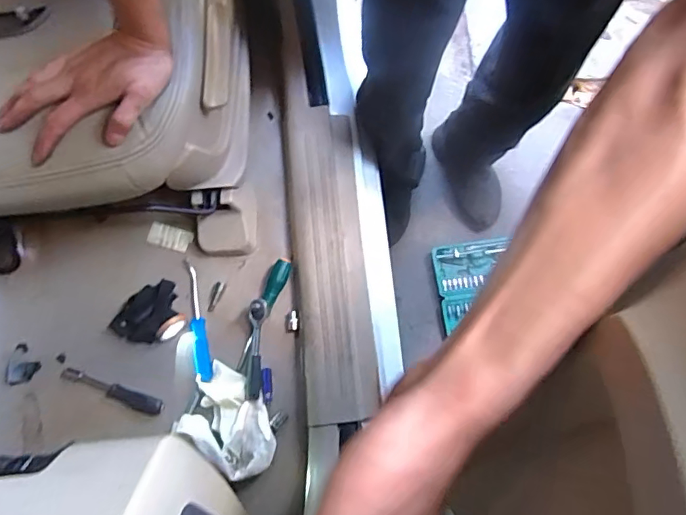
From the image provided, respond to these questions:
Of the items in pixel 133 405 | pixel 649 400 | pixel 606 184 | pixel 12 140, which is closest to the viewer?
pixel 649 400

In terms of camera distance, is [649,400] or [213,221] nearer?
[649,400]

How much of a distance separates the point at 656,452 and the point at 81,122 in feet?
1.946

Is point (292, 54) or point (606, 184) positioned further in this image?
point (292, 54)

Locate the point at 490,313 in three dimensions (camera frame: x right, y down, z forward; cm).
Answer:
(7.1, 2.7, 23.8)

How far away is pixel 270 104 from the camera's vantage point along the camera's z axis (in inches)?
36.56

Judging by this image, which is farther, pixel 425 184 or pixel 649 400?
pixel 425 184

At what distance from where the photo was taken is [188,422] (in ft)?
2.532

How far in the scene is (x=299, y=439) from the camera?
0.765 meters

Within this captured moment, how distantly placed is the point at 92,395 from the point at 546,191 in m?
0.784

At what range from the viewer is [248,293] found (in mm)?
835

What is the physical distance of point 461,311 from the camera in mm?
1194

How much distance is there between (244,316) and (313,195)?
0.230 m

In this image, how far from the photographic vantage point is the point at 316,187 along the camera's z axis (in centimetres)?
84.7

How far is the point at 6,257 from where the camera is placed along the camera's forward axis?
0.857m

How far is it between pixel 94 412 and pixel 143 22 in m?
0.579

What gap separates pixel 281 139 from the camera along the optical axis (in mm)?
932

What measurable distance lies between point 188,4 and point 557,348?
1.977ft

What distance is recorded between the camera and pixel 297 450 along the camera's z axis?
75.7cm

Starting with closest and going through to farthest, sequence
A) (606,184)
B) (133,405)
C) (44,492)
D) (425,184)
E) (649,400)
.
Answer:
1. (649,400)
2. (44,492)
3. (606,184)
4. (133,405)
5. (425,184)

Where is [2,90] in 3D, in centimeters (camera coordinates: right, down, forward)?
(-39.3, -19.3, 59.5)

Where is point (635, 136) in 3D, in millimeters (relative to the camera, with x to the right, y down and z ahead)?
(137, -57, 230)

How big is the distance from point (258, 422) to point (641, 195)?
0.671 meters
